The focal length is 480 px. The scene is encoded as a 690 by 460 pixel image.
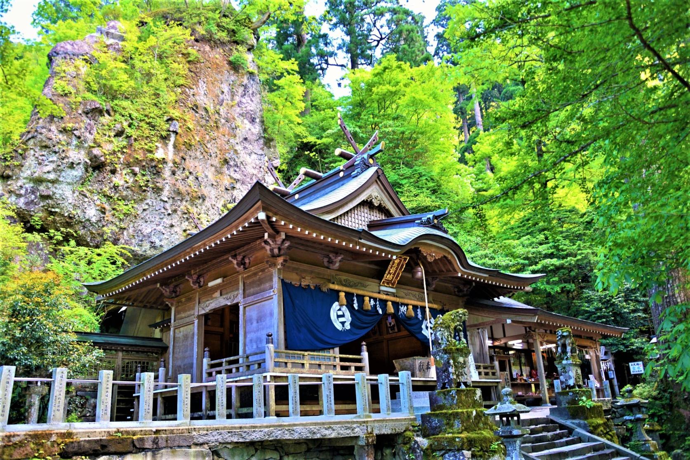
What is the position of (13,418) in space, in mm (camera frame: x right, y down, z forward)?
(-6819, 3872, 9867)

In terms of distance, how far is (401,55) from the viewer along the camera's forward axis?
32.2 m

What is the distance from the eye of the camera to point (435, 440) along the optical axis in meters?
8.25

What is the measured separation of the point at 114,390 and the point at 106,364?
0.96 metres

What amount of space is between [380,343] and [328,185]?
5.60m

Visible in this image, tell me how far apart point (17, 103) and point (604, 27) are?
726 inches

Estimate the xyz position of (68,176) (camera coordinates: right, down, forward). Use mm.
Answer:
(-10286, -1977, 17812)

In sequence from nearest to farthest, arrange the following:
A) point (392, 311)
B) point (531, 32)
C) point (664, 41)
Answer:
point (664, 41) → point (531, 32) → point (392, 311)

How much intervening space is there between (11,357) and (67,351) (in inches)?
40.9

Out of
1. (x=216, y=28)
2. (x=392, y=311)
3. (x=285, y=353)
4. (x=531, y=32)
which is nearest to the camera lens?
(x=531, y=32)

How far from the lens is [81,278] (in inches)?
617

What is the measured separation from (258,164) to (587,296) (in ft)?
54.3

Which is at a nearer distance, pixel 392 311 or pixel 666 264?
pixel 666 264

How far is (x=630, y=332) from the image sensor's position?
20797 mm

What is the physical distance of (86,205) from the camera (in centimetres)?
1789

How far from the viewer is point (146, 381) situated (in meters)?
6.79

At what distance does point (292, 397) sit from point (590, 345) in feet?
49.5

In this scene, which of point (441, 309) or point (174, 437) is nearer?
point (174, 437)

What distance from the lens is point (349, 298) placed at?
11.7m

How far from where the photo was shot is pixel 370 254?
1127cm

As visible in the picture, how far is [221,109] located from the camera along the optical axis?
79.0 feet

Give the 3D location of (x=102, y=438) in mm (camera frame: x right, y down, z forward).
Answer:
(-2891, 2492, 5723)

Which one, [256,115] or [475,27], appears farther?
[256,115]
